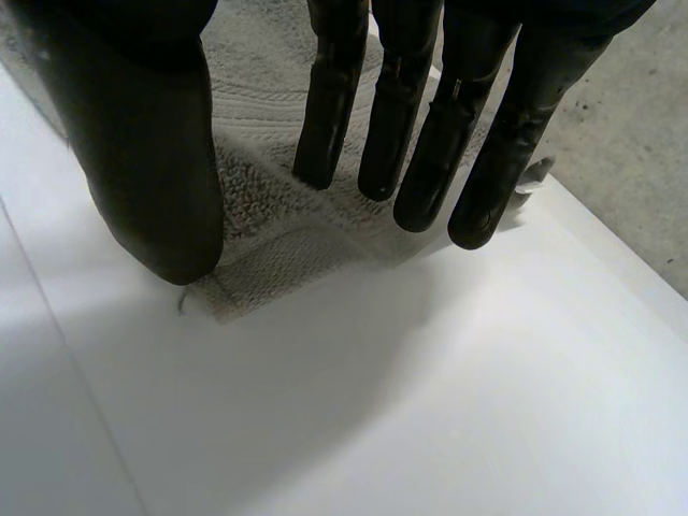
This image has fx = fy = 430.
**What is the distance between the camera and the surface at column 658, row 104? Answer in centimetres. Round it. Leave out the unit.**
44

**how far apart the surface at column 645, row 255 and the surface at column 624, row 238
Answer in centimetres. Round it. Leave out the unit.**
3

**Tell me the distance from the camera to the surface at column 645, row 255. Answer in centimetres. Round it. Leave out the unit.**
47

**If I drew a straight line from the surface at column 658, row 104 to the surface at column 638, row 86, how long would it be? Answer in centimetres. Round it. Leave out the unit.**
3

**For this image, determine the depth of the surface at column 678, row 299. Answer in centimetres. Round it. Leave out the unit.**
44

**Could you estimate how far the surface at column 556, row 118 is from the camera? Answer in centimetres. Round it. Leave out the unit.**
51

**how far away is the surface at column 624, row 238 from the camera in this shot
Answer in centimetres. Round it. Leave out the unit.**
48

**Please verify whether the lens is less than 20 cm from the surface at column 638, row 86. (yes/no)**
no

